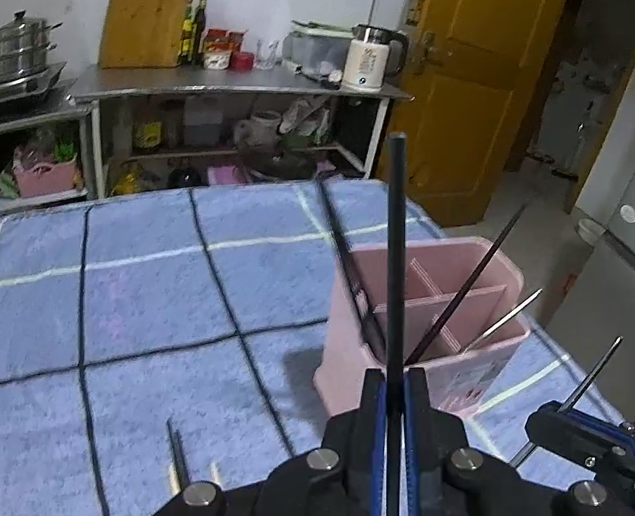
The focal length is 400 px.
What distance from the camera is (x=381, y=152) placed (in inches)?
66.22

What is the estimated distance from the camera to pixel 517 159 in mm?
3076

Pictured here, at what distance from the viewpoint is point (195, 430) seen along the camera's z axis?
29.9 centimetres

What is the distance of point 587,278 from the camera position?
1.055 meters

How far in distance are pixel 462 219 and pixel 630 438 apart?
2119mm

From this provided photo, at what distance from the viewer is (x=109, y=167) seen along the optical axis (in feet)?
4.491

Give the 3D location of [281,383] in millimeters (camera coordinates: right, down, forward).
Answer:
(-35, 112, 349)

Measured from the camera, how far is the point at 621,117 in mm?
2147

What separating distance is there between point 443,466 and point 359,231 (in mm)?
513

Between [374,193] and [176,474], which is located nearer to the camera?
[176,474]

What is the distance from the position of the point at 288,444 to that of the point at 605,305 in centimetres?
114.9

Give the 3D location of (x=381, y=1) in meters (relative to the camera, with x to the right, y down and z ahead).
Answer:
(0.236, -1.171, 1.536)

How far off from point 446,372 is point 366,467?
21.0 centimetres

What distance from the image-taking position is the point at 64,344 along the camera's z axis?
0.339m

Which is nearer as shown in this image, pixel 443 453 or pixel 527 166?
pixel 443 453

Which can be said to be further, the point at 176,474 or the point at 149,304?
the point at 149,304

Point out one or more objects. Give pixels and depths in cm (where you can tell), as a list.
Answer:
- black chopstick (396, 253)
- kettle (372, 58): 124.6 cm

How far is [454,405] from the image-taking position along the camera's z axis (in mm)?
323
